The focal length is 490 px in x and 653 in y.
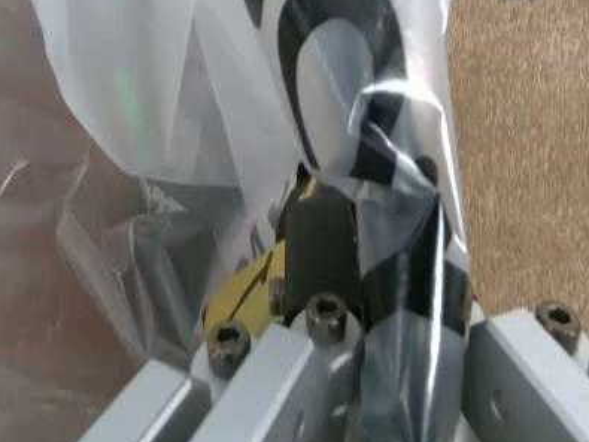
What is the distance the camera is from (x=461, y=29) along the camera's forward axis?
437 mm

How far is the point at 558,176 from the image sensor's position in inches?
15.20

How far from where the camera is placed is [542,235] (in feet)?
1.241

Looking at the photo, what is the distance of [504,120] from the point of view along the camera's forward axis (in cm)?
40.9

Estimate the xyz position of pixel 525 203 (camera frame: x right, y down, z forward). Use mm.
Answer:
(187, -10, 387)

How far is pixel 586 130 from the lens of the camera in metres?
0.388

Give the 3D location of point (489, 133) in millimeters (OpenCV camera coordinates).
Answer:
(168, -56, 410)

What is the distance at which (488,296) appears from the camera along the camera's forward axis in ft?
1.239

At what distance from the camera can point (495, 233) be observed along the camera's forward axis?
1.273ft

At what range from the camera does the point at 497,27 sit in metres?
0.428

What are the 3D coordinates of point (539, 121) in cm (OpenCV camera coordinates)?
(20.7, -6.3, 40.1)

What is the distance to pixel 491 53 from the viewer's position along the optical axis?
1.395 ft
